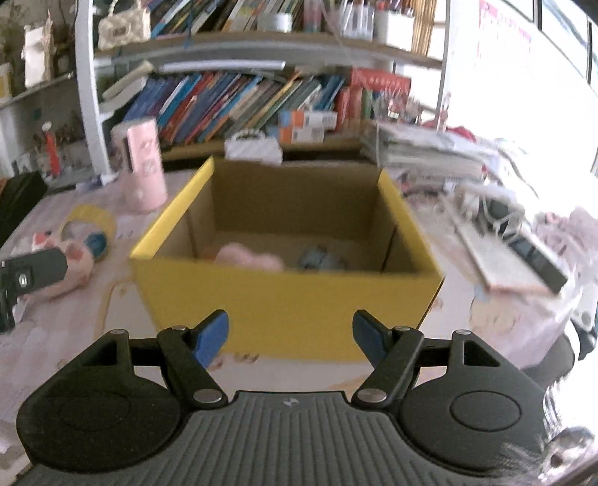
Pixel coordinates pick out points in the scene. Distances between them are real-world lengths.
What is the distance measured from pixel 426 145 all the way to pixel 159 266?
552mm

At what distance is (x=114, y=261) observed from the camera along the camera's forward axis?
358 mm

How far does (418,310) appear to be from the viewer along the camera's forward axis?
7.95 inches

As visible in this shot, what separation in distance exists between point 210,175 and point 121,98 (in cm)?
42.9

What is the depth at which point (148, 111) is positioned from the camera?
0.592 meters

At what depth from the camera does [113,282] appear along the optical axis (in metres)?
0.324

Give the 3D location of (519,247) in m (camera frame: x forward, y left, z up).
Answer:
(0.393, -0.435, 0.002)

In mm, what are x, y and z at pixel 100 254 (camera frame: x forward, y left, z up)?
(349, 280, -8)

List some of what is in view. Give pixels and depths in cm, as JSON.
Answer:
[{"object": "pink toy", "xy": [75, 265], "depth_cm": 28.3}]

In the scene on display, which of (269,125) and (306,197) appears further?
(269,125)

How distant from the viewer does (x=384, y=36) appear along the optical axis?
513 mm

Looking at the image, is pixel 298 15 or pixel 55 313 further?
pixel 298 15

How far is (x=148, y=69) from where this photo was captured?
0.516 m

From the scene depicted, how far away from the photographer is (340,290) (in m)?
0.190

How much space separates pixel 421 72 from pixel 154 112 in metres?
0.925

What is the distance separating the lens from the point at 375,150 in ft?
1.923

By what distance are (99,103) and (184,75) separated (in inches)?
8.90

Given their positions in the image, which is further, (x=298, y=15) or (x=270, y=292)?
(x=298, y=15)
